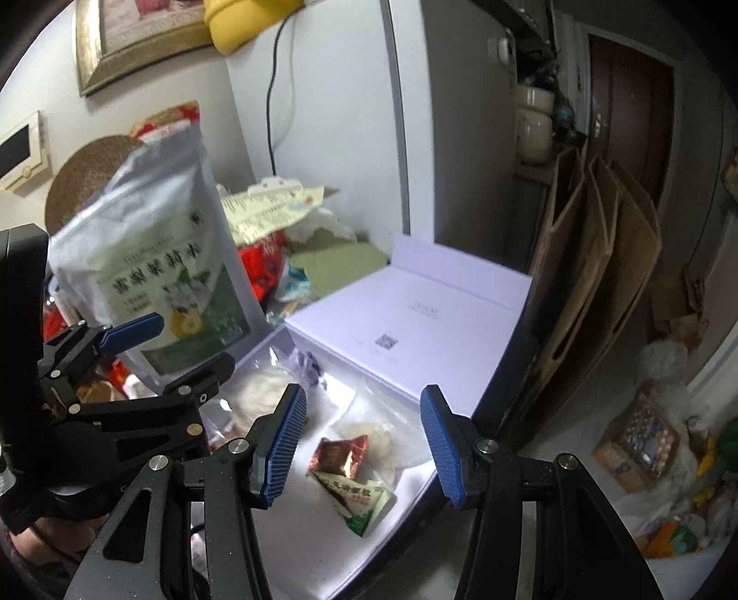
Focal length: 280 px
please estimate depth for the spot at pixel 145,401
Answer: 9.8 centimetres
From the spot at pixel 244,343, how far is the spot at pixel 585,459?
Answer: 120.2 centimetres
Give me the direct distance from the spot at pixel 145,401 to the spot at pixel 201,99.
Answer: 69.3 centimetres
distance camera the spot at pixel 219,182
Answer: 56.9 centimetres
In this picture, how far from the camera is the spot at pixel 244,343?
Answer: 31.3 centimetres
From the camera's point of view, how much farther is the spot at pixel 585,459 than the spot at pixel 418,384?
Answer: 49.6 centimetres
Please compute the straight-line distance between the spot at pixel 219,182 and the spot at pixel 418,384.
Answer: 63.8 centimetres
